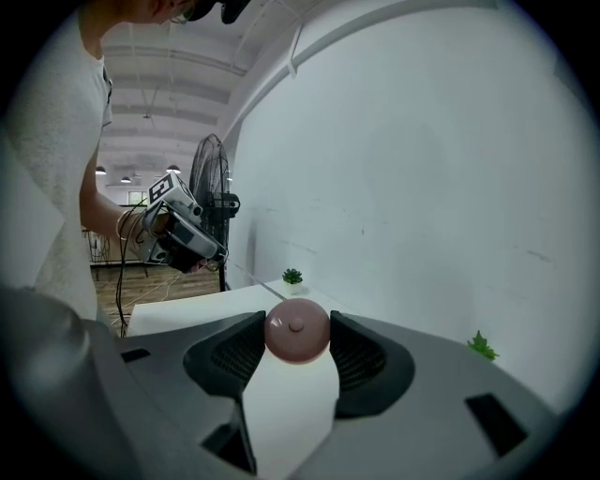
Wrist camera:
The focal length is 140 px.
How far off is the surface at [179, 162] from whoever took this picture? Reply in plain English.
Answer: 124.7 inches or so.
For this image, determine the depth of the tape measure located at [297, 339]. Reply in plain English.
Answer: Roughly 3.6 inches from the viewpoint.
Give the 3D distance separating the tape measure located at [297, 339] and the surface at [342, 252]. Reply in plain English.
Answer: The distance is about 15.3 inches.
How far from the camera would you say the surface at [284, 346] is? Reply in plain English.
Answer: The depth is 3.5 inches.
